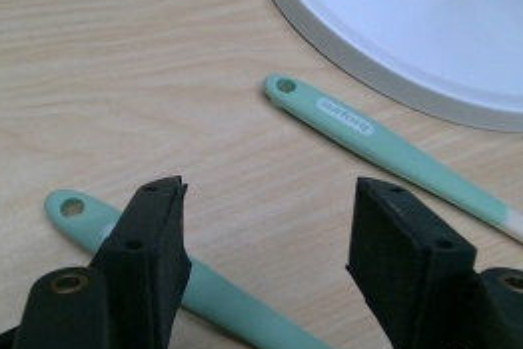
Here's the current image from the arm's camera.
Give the depth of the teal handle at x=316, y=108 relative to the camera.
[A] 265 millimeters
[B] 669 millimeters
[C] 167 millimeters
[D] 421 millimeters
[C] 167 millimeters

How wide must the gripper open to fit around the teal handle at x=316, y=108?
[A] 14 millimeters
[B] 26 millimeters
[A] 14 millimeters

Tell me the actual length of the teal handle at x=316, y=108.
[A] 106 millimeters
[B] 54 millimeters
[C] 208 millimeters
[D] 408 millimeters
[A] 106 millimeters

